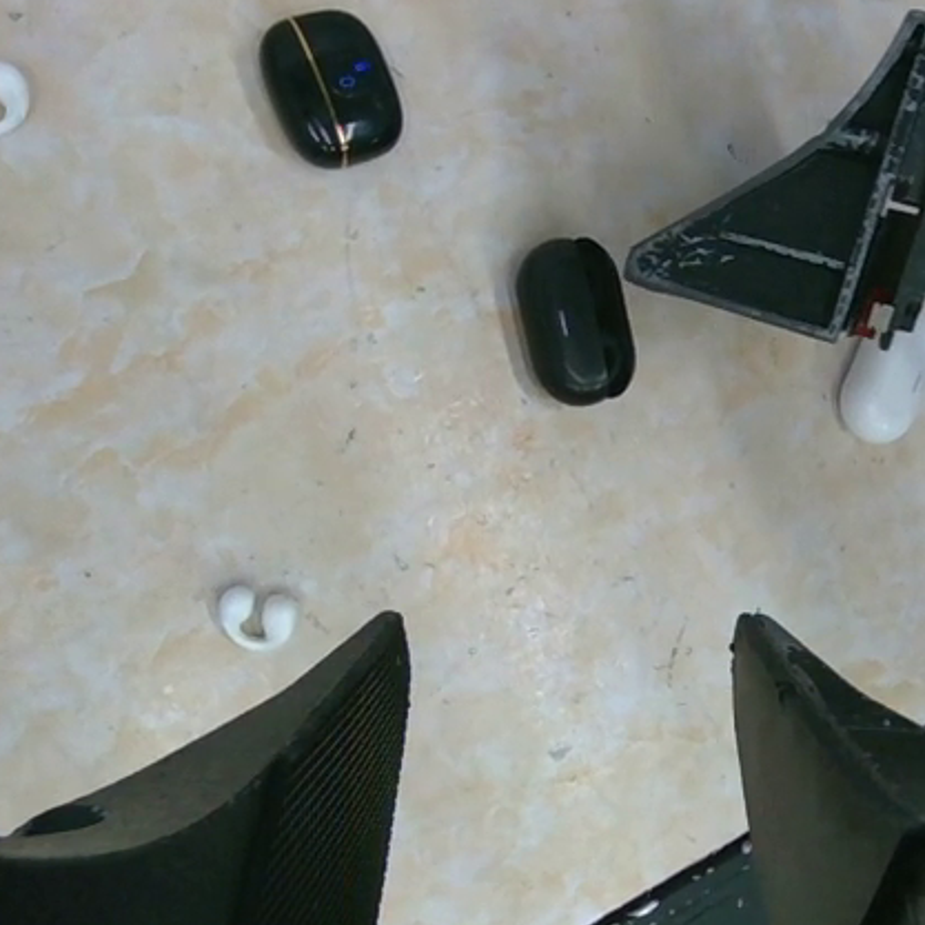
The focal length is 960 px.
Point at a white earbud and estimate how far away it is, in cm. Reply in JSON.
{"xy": [278, 619], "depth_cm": 34.4}
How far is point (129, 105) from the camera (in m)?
0.332
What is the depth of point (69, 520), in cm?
32.7
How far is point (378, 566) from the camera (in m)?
0.373
